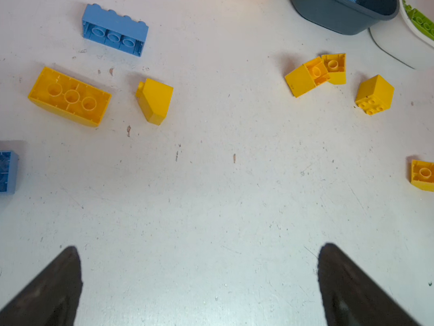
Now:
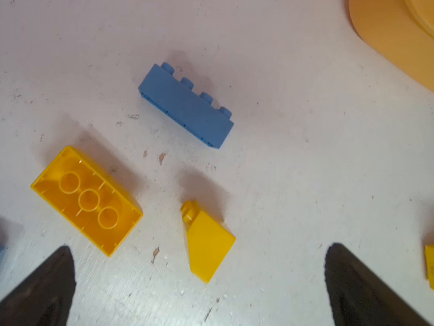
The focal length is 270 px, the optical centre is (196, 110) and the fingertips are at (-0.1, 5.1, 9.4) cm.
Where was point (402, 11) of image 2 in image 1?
out of view
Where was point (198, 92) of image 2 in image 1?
[121, 15]
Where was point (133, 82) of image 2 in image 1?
[75, 30]
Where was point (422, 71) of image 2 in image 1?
out of view
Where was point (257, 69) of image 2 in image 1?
[153, 6]
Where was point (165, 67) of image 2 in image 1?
[95, 5]
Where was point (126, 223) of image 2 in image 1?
[102, 102]
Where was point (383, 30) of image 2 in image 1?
out of view
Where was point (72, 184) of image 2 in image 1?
[56, 90]
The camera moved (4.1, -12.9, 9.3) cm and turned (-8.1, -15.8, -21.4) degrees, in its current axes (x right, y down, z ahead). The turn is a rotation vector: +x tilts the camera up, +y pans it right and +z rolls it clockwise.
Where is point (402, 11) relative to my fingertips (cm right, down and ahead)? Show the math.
In image 1: out of view, so can't triangulate
Depth ≈ 17.7 cm
Right of the camera ≈ 13.5 cm
Down from the camera ≈ -6.0 cm
From the fingertips = (right, down, depth) - fingertips = (13.5, -6.0, 17.7) - (-0.1, 5.1, 9.4) = (13.6, -11.1, 8.3) cm
Between the fingers? no
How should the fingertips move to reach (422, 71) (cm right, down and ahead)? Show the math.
In image 1: out of view, so can't triangulate
Depth ≈ 21.1 cm
Right of the camera ≈ 17.7 cm
Down from the camera ≈ -2.8 cm
From the fingertips = (right, down, depth) - fingertips = (17.7, -2.8, 21.1) - (-0.1, 5.1, 9.4) = (17.8, -7.9, 11.7) cm
Between the fingers? no
